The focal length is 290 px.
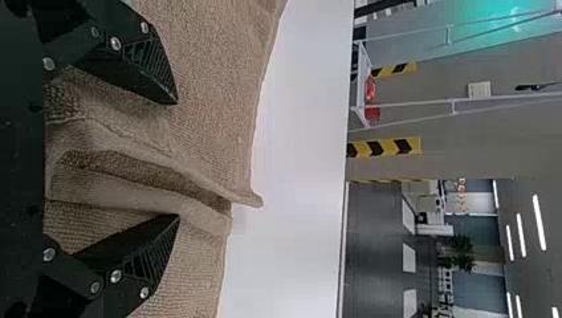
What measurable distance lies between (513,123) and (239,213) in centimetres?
200.4

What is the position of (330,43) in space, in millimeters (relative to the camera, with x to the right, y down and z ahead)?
(80, -202, 505)

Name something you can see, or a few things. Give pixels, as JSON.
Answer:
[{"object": "soft tan ridge", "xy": [199, 175]}]

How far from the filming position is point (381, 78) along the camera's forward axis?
2.254m

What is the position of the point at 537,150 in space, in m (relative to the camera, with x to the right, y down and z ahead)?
(1.559, -0.046, 1.763)

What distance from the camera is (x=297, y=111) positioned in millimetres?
382

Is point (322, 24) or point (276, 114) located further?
point (322, 24)

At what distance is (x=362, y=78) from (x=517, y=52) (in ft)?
3.191

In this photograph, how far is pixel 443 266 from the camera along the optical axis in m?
11.911

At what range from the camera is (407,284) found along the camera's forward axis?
6.037 metres

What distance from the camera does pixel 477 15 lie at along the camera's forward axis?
1.954 meters

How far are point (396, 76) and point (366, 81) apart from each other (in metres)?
0.354

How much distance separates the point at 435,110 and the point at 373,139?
45.1 cm

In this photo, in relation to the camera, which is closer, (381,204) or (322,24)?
(322,24)

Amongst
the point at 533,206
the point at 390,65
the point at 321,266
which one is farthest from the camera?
the point at 533,206

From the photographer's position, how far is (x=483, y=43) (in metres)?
1.927

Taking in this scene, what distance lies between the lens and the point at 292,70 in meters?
0.378

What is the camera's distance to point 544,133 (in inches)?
63.04
